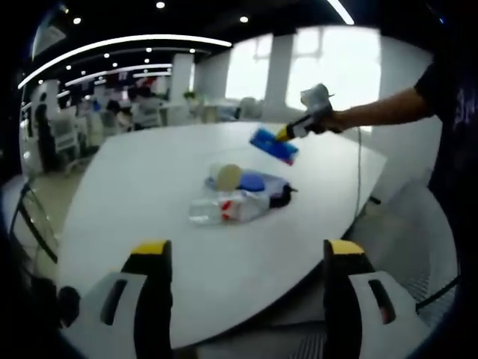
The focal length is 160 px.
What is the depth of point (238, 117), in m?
2.623
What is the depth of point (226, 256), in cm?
25.2
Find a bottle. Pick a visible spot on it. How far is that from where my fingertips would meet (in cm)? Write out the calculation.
Where the fingertips would meet: pixel (242, 237), depth ≈ 12.4 cm
Bottle: pixel (237, 206), depth ≈ 31.6 cm
Ahead = object depth − fingertip depth = 31.6 − 12.4 = 19.2 cm
Right of the fingertips ≈ -1.3 cm
Down from the fingertips ≈ 0.9 cm
Distance = √(ahead² + right² + down²) = √(19.2² + (-1.3)² + 0.9²) = 19.3 cm
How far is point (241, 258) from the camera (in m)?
0.254
